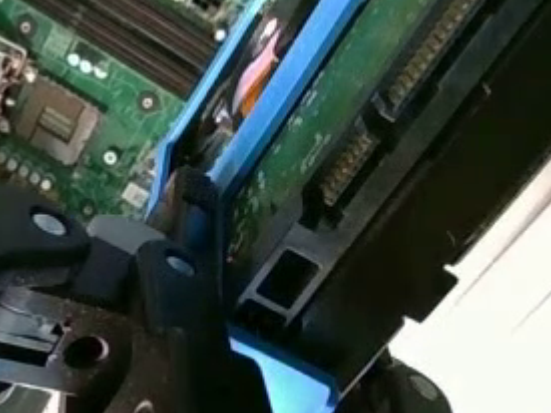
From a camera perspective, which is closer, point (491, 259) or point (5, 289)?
point (5, 289)

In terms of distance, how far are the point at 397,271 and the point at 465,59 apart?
3.2 centimetres

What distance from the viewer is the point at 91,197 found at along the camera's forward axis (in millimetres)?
456

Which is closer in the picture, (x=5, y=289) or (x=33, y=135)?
(x=5, y=289)

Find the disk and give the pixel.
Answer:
[407,73]

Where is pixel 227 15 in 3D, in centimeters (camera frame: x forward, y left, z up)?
(41.1, 2.5, 9.5)

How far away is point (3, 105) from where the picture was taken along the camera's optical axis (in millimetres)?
436

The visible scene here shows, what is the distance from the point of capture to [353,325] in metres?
0.12

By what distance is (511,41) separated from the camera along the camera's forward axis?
10.7 cm

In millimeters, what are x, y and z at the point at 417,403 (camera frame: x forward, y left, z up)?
(124, -22, -31)

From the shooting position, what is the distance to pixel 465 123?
11.1 cm

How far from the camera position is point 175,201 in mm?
145

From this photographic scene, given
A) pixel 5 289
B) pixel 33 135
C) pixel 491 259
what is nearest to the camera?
pixel 5 289

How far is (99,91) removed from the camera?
433mm

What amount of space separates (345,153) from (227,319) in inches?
1.25

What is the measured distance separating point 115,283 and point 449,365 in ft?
1.38

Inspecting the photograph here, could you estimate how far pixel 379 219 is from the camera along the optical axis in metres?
0.12

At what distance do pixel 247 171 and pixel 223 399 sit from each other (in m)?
0.07
